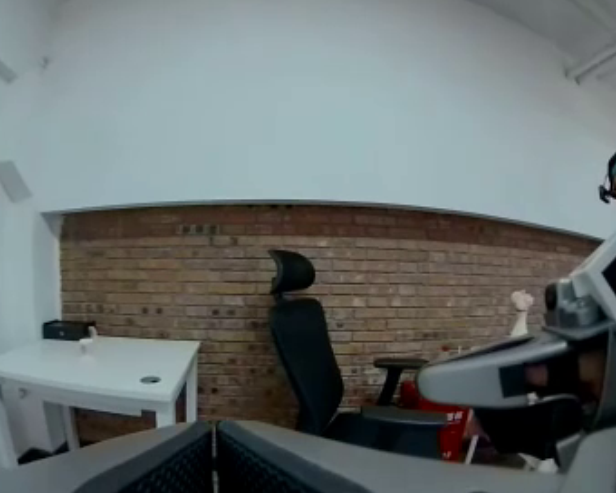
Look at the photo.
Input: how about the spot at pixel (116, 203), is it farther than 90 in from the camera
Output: no
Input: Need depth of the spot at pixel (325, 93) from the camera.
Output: around 51.7 in
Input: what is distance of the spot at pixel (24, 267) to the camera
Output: around 32.5 in
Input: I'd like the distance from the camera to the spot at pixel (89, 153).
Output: around 39.6 in
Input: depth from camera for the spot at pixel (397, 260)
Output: around 57.9 in
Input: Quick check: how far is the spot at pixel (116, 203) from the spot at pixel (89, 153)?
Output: around 12.3 in
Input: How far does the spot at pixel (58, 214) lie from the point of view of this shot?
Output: around 41.5 in
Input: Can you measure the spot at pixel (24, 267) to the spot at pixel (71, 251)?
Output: around 10.5 in
